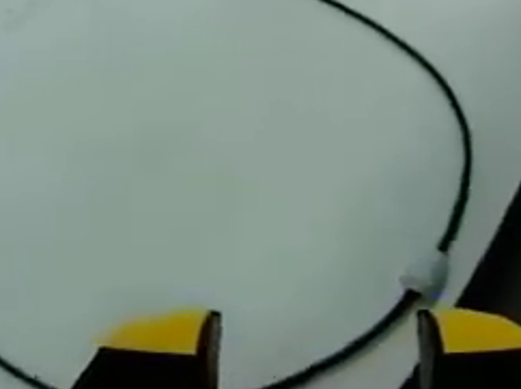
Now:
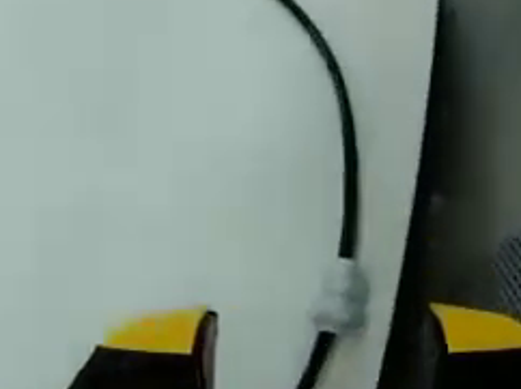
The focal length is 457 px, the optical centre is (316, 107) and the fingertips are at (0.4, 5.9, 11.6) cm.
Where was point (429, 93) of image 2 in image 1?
out of view
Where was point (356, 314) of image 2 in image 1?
[437, 286]
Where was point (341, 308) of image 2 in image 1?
[428, 278]
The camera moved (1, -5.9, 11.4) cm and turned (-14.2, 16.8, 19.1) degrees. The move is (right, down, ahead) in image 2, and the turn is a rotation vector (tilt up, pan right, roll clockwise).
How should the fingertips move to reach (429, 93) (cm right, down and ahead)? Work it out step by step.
Same point in image 1: out of view, so can't triangulate
Depth ~ 26.7 cm
Right of the camera = (x - centre x) * depth / focal length = (429 - 316) * 26.7 / 457 = 6.6 cm
Down from the camera = (y - centre y) * depth / focal length = (93 - 107) * 26.7 / 457 = -0.8 cm
From the fingertips = (right, down, depth) - fingertips = (6.6, -0.8, 26.7) - (0.4, 5.9, 11.6) = (6.2, -6.7, 15.1) cm
If I closed now, would that point be between the fingertips? no
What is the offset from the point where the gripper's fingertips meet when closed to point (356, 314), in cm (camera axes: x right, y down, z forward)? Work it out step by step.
Same point in image 1: (437, 286)
Lens distortion: significant, but it mostly cancels in the depth
With the camera's turn undone = (437, 286) rotated by (14.2, -16.8, -19.1) degrees = (328, 138)
Parallax in y = 138 - 314 = -176 px
Pixels from centre = 138 - 107 = 31 px
Depth = (focal length * move down - pixels from centre * move ahead) / parallax = (457 * (-5.9) - 31 * 11.4) / (-176) = (-2696.3 - 353.4) / (-176) = -3049.7 / (-176) = 17.3 cm
Right of the camera ~ 1.6 cm
Down from the camera ~ 8.5 cm
From the fingertips = (right, down, depth) - fingertips = (1.6, 8.5, 17.3) - (0.4, 5.9, 11.6) = (1.2, 2.6, 5.7) cm
If I closed now, would that point be between the fingertips? no
